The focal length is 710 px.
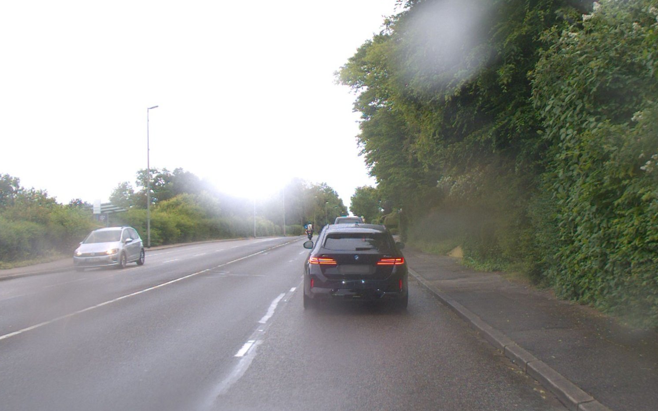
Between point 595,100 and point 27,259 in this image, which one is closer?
point 595,100

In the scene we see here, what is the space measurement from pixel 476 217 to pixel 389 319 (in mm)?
12106

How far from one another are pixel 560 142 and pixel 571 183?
0.80m

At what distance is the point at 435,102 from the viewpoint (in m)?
14.1

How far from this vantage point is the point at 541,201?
12640mm

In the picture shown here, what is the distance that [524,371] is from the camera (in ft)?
24.2

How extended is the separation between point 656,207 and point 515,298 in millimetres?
5327

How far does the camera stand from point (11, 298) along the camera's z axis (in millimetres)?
15877

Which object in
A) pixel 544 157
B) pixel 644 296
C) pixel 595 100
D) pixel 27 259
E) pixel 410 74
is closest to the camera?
pixel 644 296

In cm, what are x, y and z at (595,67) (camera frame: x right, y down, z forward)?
(372, -184, 975)

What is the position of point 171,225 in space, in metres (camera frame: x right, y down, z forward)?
(-13.18, 1.64, 60.17)

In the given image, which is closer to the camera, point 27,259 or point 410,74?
point 410,74

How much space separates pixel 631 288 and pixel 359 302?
14.0 feet

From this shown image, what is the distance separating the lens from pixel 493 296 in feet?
44.0

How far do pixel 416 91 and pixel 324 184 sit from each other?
3.15m

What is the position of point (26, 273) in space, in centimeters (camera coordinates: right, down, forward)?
(-1102, 237, 2645)

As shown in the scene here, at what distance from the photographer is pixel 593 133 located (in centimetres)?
899

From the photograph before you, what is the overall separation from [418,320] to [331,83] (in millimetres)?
29839

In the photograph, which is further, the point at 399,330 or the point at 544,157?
the point at 544,157

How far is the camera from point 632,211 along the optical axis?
8.70m

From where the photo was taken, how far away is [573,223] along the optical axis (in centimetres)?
1128

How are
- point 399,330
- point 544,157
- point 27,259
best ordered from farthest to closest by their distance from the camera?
point 27,259, point 544,157, point 399,330

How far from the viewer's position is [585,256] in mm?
10947
